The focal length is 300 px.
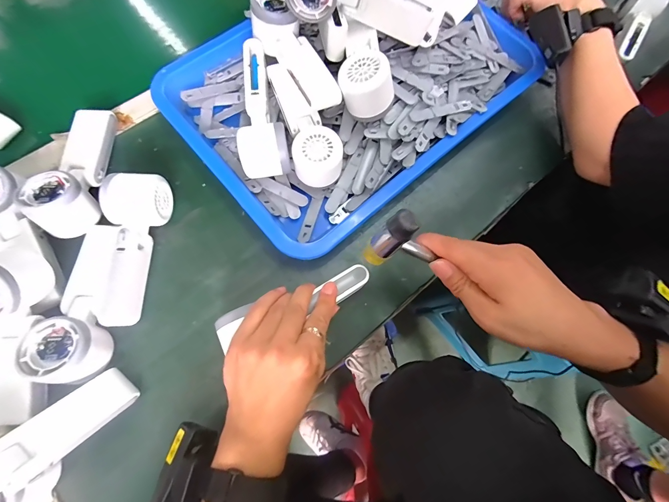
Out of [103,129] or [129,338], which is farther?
[103,129]

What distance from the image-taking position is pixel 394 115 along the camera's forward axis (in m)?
0.38

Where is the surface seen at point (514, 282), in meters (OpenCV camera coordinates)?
(0.141, 0.025, 0.239)

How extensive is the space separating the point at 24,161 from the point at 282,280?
1.169 ft

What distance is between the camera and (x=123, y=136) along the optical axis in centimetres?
39.6

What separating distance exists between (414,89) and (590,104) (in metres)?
0.21

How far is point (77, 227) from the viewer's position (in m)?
0.34

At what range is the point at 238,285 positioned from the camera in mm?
361

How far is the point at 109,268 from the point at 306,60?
1.042 ft

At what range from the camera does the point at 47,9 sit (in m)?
0.65

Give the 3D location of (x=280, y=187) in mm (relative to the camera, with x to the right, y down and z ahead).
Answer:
(-67, -78, 376)

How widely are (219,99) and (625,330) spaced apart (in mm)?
512

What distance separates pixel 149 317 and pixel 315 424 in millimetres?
685

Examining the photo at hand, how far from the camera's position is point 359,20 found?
1.172 ft

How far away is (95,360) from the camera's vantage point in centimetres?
29.8

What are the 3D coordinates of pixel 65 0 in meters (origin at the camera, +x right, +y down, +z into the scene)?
(-0.599, -0.556, 0.678)

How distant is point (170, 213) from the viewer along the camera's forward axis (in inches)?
14.40

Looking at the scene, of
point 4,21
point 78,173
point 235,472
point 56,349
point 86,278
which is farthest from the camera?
point 4,21

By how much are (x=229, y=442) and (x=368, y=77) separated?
0.37 metres

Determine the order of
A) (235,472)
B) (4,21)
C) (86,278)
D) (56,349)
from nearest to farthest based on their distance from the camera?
(235,472) → (56,349) → (86,278) → (4,21)

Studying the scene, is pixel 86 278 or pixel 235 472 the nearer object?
pixel 235 472

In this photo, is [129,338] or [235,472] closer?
[235,472]

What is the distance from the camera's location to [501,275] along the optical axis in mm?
240
